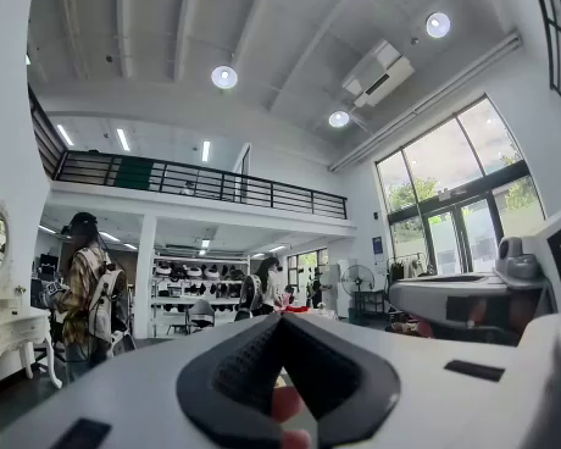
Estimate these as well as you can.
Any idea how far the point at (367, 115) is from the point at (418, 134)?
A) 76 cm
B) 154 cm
B) 154 cm
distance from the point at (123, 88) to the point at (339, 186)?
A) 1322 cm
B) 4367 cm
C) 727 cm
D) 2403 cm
C) 727 cm
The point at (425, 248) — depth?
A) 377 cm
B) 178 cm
A) 377 cm
